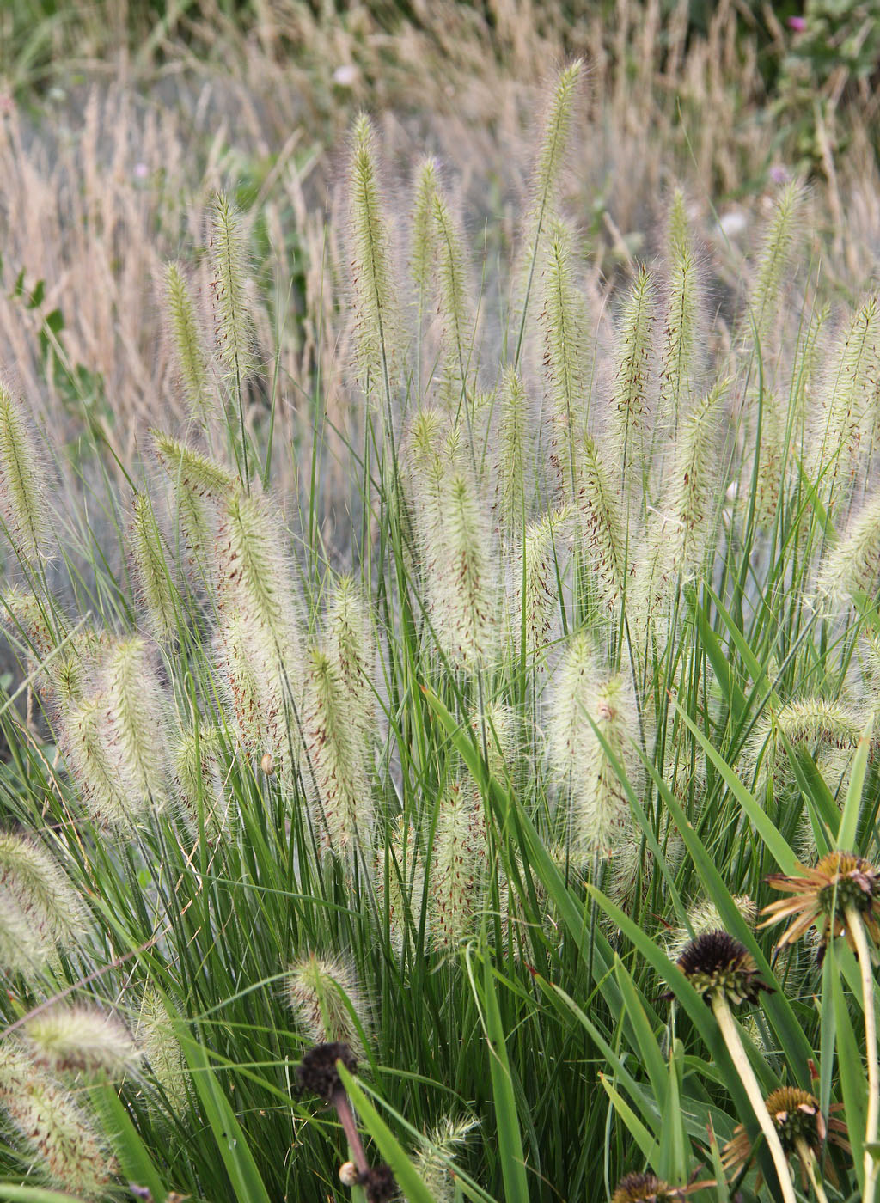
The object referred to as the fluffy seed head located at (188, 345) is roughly 8.9 centimetres long.
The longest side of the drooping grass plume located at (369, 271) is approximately 16.5 centimetres.
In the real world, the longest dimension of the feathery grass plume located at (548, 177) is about 17.6 centimetres.
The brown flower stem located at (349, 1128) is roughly 0.5 centimetres across.
